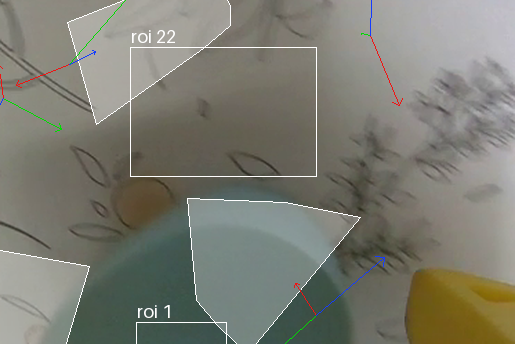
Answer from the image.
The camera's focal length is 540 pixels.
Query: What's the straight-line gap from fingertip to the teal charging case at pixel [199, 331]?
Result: 0.7 cm.
